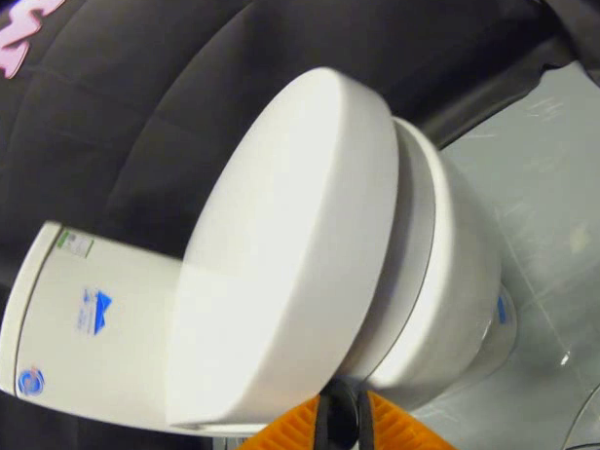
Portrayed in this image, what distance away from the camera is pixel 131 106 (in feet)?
1.97

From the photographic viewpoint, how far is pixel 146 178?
745 millimetres

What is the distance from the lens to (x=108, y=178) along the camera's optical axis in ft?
2.35

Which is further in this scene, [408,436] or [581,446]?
[581,446]

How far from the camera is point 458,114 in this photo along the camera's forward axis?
0.68m

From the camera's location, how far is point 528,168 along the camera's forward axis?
0.51m

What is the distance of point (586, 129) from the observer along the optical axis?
16.35 inches

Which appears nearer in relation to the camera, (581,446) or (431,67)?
(581,446)

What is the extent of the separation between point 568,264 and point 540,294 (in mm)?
78

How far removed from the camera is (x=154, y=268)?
21.29 inches

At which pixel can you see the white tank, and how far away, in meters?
(93, 321), 0.408 meters

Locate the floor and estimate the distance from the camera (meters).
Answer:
(589,229), 0.367 meters

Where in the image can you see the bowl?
(453, 287)

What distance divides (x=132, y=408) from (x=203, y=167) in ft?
2.00

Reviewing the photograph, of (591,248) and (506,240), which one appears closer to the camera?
(591,248)

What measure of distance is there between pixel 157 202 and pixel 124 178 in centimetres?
12.2

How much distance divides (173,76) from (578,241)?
843 millimetres

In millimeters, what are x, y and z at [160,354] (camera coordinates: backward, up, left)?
(-434, -221, 231)

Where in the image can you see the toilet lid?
(287, 248)

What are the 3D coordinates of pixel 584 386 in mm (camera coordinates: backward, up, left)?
(-264, -255, -414)

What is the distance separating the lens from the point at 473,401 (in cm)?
40.4
